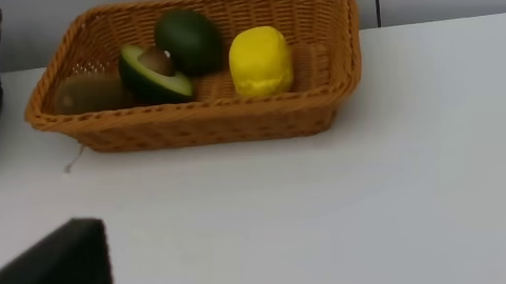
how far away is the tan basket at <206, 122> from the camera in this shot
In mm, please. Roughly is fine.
548mm.
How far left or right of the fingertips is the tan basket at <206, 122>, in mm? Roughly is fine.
My estimate is 110mm to the left.
